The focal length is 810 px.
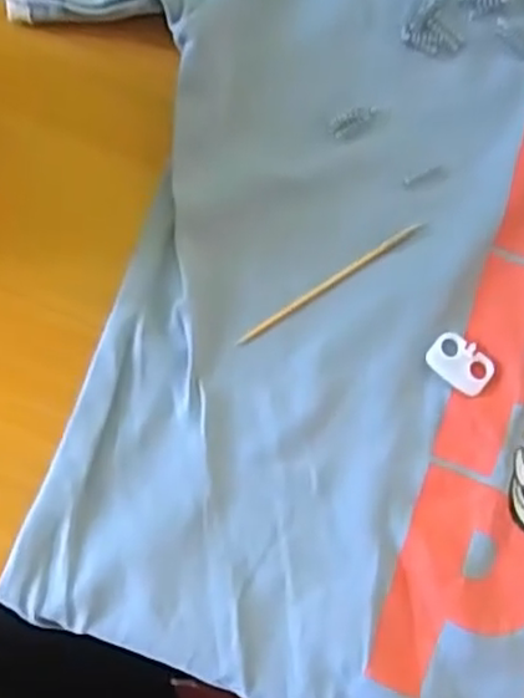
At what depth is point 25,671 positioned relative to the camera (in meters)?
0.286

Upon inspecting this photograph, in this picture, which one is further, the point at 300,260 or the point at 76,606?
the point at 300,260

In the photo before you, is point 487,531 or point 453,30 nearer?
point 487,531

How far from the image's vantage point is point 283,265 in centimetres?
22.5

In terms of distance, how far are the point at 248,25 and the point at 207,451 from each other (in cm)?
11.7

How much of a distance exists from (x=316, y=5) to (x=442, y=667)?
0.188 meters

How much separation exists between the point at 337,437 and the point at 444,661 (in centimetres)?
6.6

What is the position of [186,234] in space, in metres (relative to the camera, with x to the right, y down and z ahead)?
(-0.020, -0.030, 0.222)

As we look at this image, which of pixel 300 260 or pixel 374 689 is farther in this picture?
pixel 300 260

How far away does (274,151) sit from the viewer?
229 millimetres

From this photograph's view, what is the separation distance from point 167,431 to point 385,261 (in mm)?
76

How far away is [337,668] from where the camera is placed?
203 millimetres

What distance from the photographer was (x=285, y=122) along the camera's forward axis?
232mm

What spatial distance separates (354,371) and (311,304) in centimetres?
2.2

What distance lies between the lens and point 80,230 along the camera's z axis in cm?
22.9

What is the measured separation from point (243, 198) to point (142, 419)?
66mm

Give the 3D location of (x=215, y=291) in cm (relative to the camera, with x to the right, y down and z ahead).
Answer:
(-1.2, -1.5, 22.1)

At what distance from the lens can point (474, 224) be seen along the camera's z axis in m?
0.231

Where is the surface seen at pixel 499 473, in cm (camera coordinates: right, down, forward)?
(6.5, 3.4, 21.8)

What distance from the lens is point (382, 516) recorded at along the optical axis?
0.697ft

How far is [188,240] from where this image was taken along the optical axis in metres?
0.222
